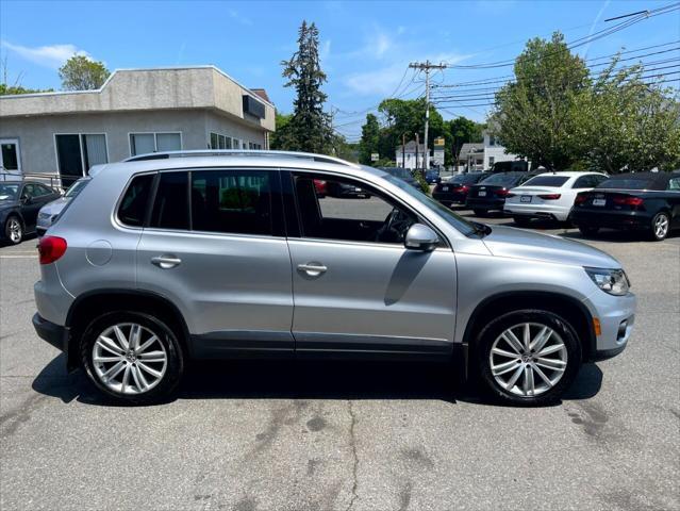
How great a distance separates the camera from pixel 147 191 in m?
3.79

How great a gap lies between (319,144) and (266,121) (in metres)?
6.33

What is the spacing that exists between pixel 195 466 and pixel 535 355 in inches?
96.5

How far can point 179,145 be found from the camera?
21.0 m

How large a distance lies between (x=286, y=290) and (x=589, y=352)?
227 cm

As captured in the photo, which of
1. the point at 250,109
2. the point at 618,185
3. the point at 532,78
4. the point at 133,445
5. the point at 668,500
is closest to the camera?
the point at 668,500

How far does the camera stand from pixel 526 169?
27859 mm

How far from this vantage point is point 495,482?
2916 millimetres

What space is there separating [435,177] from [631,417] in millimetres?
53797

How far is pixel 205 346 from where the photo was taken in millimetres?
3748

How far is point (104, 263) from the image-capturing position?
3666 mm

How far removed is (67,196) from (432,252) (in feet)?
36.7

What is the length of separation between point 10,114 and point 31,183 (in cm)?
948

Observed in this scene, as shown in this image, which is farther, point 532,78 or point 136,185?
point 532,78

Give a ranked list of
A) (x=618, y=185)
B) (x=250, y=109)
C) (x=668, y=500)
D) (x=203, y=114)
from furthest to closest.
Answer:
1. (x=250, y=109)
2. (x=203, y=114)
3. (x=618, y=185)
4. (x=668, y=500)

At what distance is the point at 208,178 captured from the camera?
3.79m

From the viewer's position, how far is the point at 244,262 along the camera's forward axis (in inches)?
143

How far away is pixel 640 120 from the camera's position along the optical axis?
19.0 m

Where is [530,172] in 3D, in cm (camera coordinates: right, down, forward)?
(682, -295, 1828)

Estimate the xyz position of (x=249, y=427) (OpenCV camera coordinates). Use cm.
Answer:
(-63, 120, 355)

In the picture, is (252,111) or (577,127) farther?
(252,111)

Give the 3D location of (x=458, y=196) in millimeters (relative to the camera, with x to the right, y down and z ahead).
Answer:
(4449, -2224, 19234)

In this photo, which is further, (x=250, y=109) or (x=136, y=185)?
(x=250, y=109)
